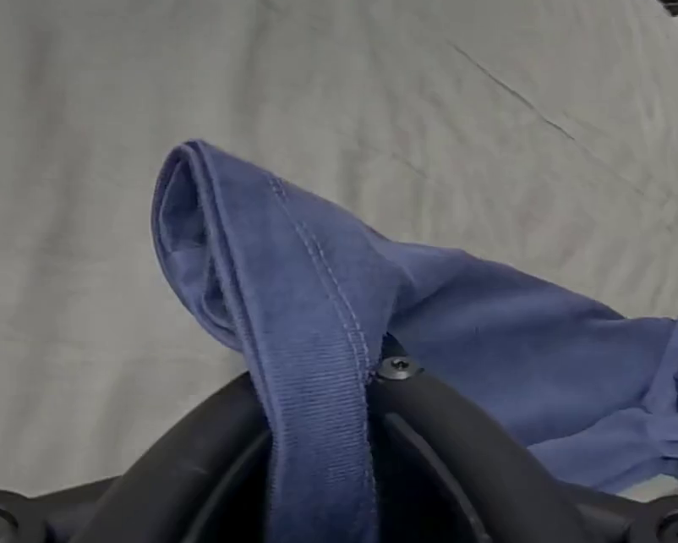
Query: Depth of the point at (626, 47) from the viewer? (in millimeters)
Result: approximately 581 mm
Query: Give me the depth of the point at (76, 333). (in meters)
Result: approximately 0.161 m
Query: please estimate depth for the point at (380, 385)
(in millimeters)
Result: approximately 94 mm
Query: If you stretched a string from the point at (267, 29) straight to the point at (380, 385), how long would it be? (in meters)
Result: approximately 0.206 m
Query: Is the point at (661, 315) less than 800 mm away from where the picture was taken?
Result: yes
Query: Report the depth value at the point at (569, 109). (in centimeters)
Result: approximately 40.6 cm
